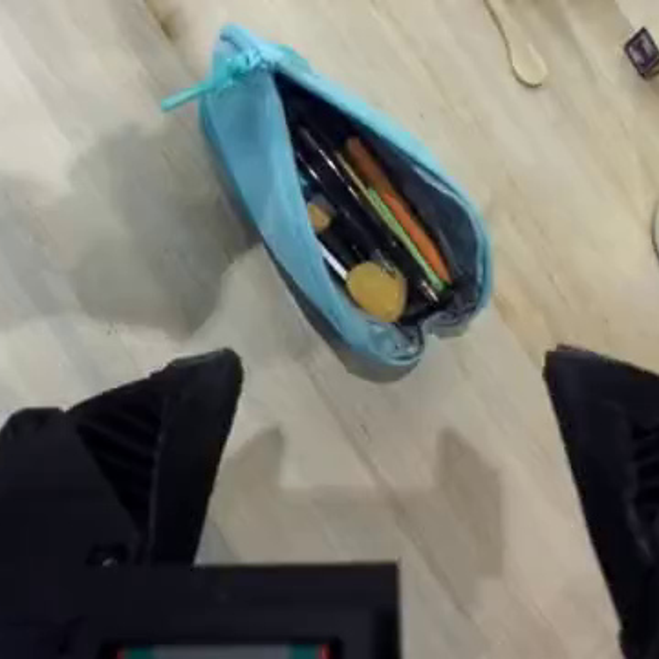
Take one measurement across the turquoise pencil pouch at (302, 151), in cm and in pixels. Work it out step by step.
Physical span ≈ 22.3 cm
Opposite edges: (217, 50), (456, 334)
Span in pixels = √((456 − 217)² + (334 − 50)²) = 371 px
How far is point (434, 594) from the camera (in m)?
0.427
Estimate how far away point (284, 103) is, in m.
0.409
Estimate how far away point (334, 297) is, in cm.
36.9
